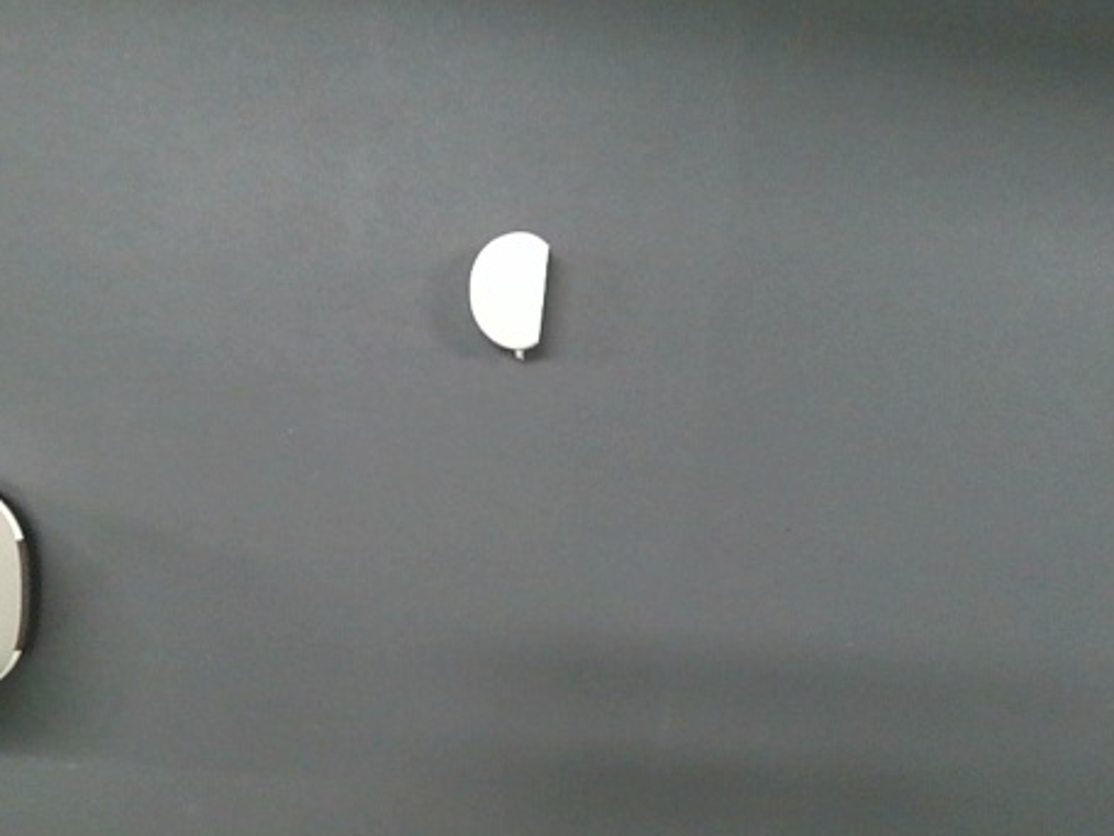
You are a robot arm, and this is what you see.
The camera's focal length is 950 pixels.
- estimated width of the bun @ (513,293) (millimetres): 44
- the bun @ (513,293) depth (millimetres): 528
